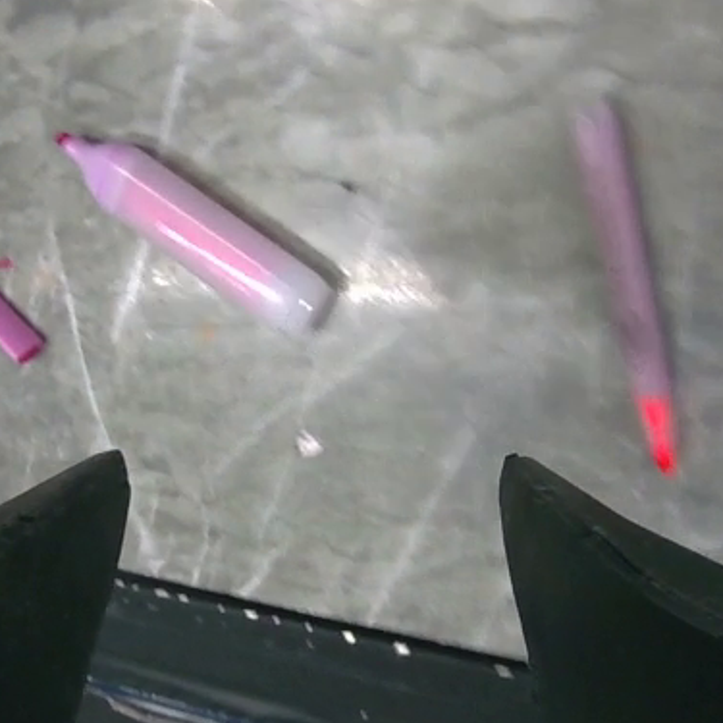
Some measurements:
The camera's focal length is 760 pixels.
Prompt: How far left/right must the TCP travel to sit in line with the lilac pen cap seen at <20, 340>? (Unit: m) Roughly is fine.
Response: 0.11 m to the left

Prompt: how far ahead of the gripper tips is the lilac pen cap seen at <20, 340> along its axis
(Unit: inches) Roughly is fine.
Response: 4 in

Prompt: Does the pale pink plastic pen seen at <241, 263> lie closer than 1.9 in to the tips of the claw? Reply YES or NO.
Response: NO

